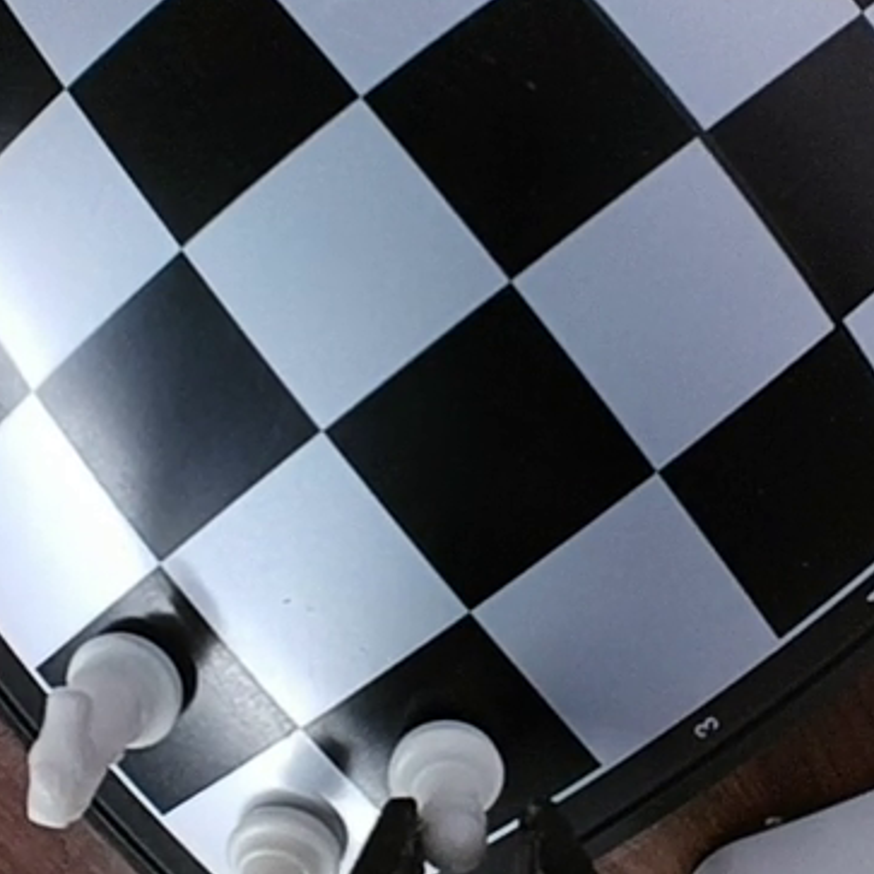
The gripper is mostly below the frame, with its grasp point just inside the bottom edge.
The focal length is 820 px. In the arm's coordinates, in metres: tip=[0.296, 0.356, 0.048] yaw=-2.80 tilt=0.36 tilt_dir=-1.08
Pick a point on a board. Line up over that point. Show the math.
Board: at (518, 285)
Going straight down, the gripper lands at: (470, 838)
Gap right in the image ≈ 0.007 m
Gap up in the image ≈ 0.068 m
Image right, in the arm's axes = (cos(yaw), sin(yaw)) = (cos(-2.80), sin(-2.80)) = (-0.942, -0.335)
Image up, in the arm's axes = (-sin(yaw), cos(yaw)) = (0.335, -0.942)
Move = gap right × image right + gap up × image up = 0.007 × (-0.942, -0.335) + 0.068 × (0.335, -0.942) = (0.016, -0.066) m
Target = tip + move = (0.296, 0.356) + (0.016, -0.066) = (0.312, 0.290) m
Length of the move = √(0.016² + (-0.066)²) = 0.068 m
Lined up before moving (within 0.02 m)? 0.068 ≥ 0.02, so no
